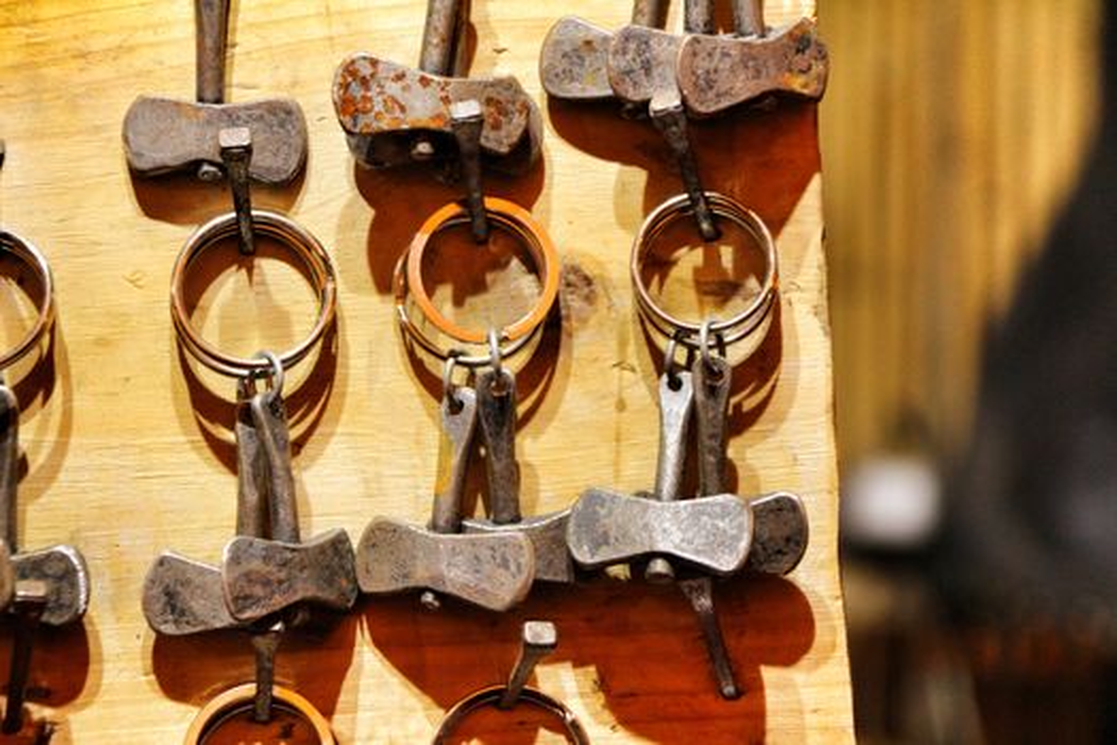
In this picture, how far from the camera is the metal nail located at (528, 658) (cm)?
The depth is 48.8 centimeters.
Camera-to-forged metal axe located at (443, 541) range (cm)?
Estimated at 49.9 centimeters.
open gripper how much for the metal split ring located at (286, 239) (cm)?
Around 3.4 centimeters, I'd say.
Does the forged metal axe located at (443, 541) have a width larger than 1.4 centimeters?
yes
distance from camera to the metal split ring located at (286, 239) (cm)?
Roughly 53.1 centimeters from the viewpoint.
